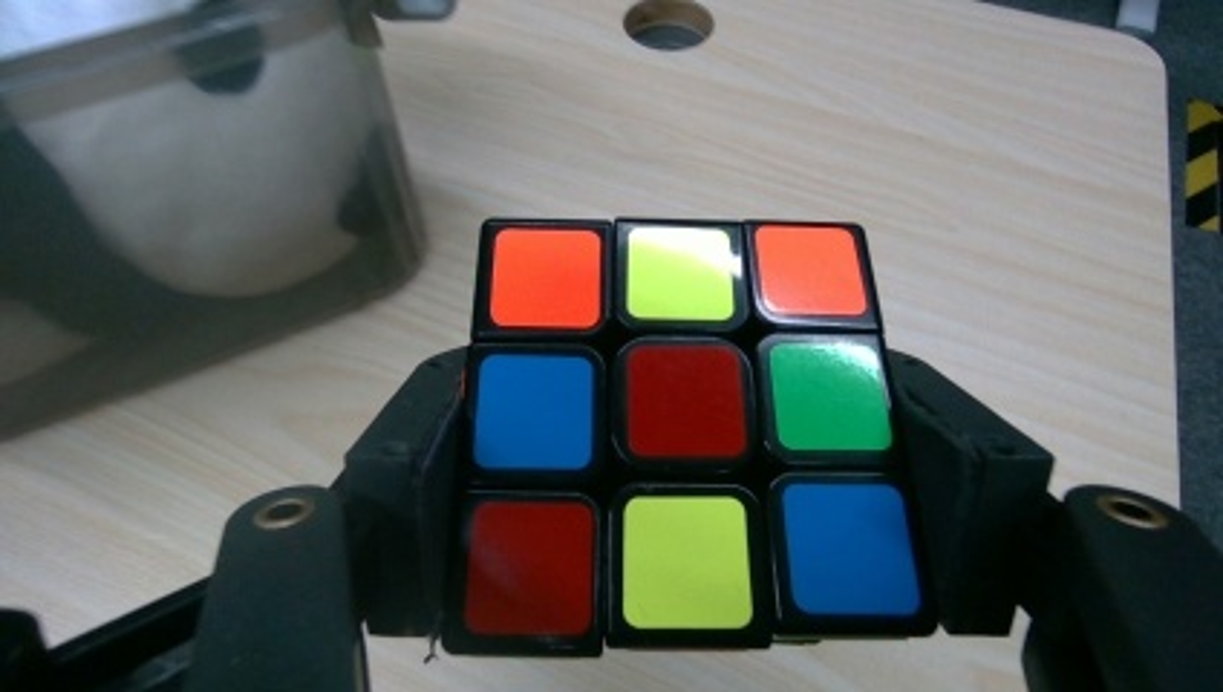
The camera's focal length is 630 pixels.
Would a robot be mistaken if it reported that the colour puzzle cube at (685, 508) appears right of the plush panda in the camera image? no
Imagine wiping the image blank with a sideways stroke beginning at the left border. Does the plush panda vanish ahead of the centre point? yes
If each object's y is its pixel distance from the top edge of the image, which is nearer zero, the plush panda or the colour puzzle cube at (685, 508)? the plush panda
